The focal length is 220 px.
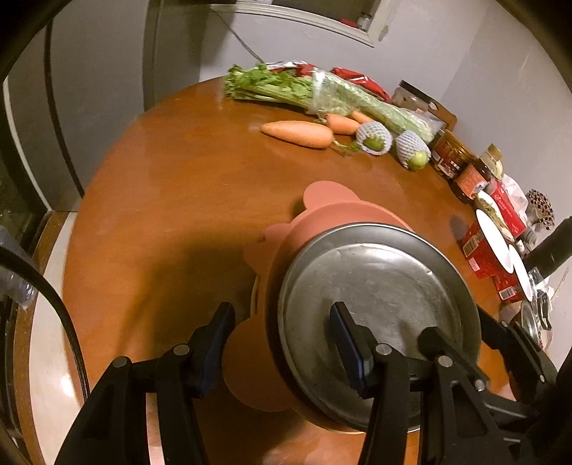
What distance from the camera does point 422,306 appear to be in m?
0.132

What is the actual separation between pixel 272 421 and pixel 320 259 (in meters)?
0.104

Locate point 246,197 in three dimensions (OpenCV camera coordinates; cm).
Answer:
(-3.2, -4.5, 18.5)

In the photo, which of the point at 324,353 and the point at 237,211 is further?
the point at 237,211

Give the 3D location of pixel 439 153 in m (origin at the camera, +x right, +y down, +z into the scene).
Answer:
(0.344, -0.211, 0.360)

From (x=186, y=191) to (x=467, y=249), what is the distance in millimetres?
355

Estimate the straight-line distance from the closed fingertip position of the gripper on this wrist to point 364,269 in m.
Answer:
0.059

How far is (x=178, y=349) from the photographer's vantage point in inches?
2.92

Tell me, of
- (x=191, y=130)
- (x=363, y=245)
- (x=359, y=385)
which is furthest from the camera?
(x=191, y=130)

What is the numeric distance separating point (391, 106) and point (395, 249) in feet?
1.122

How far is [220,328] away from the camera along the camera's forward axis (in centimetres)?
9.3

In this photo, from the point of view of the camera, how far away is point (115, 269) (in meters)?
0.120

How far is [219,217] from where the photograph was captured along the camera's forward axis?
0.547 ft

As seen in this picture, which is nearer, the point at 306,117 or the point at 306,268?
the point at 306,268

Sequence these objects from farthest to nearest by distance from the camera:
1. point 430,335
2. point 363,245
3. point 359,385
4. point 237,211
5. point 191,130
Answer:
point 191,130, point 237,211, point 363,245, point 430,335, point 359,385

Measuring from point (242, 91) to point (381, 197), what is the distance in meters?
0.268

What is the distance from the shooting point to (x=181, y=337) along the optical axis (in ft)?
0.372

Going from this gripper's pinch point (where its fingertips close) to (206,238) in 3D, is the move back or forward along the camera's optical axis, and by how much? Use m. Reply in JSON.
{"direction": "forward", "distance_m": 0.023}

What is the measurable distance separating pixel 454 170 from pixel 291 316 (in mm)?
485

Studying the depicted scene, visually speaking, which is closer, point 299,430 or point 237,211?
point 299,430

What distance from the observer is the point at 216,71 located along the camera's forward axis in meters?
0.892

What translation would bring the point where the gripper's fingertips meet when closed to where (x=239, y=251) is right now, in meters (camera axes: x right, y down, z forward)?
(-0.032, -0.033, 0.025)

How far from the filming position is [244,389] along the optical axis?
0.084 m

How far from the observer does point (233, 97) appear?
0.302 meters

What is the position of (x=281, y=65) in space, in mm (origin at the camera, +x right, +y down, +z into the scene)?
(-6, -354, 313)

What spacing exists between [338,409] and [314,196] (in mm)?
137

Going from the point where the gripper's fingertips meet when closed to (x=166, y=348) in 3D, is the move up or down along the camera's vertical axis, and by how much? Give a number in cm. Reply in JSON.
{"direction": "down", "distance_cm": 2.4}
